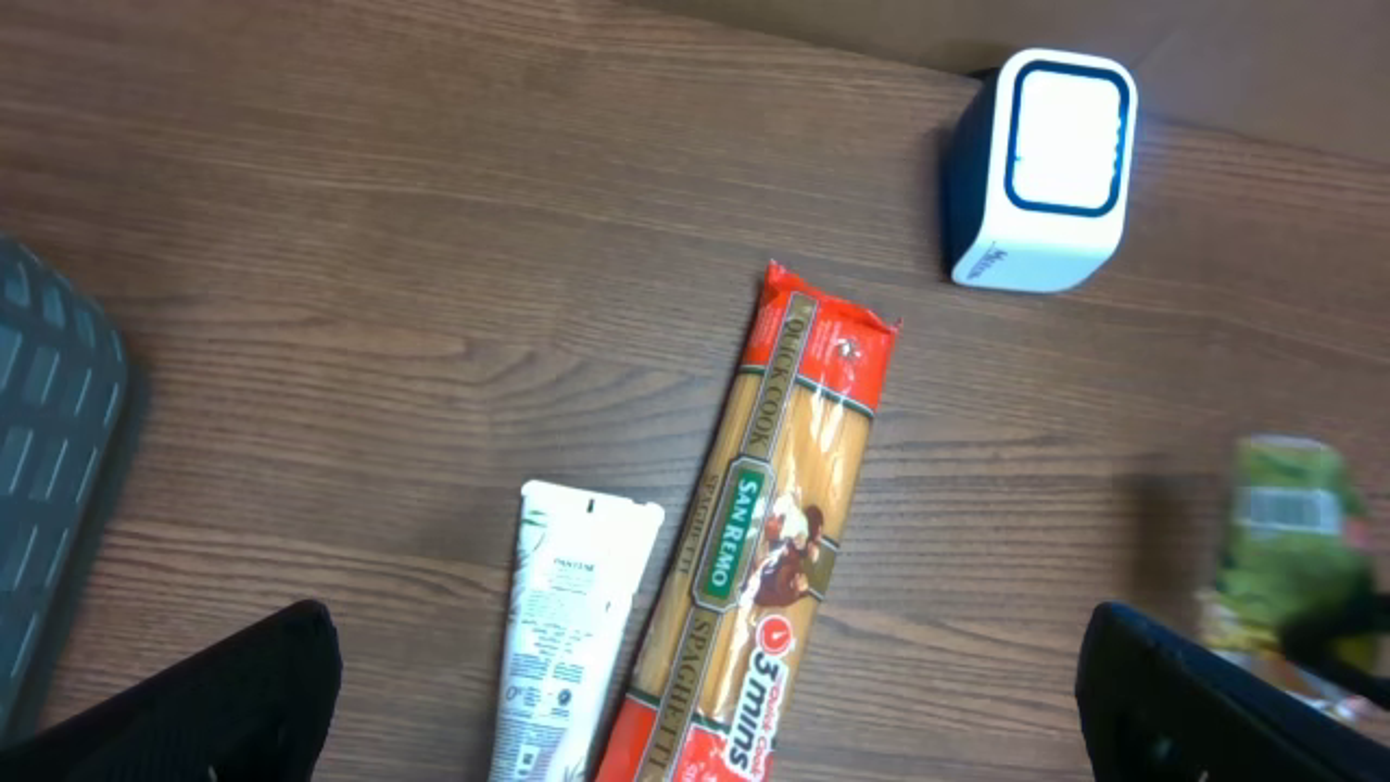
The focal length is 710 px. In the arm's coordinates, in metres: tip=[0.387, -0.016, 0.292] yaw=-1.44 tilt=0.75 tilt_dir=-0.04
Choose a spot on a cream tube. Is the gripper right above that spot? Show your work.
Cream tube: at (587, 535)
Going straight down, the gripper lands at: (608, 605)
Gap right in the image ~ -0.012 m
Gap up in the image ~ 0.035 m
Image right, in the arm's axes = (cos(yaw), sin(yaw)) = (cos(-1.44), sin(-1.44)) = (0.130, -0.991)
Image up, in the arm's axes = (-sin(yaw), cos(yaw)) = (0.991, 0.130)
Move = gap right * image right + gap up * image up = -0.012 * (0.130, -0.991) + 0.035 * (0.991, 0.130) = (0.033, 0.016) m
Goal = tip + move = (0.387, -0.016) + (0.033, 0.016) = (0.420, 0.000) m
Length of the move = sqrt(0.033**2 + 0.016**2) = 0.037 m
Lined up (within 0.02 m)? 0.037 >= 0.02, so no
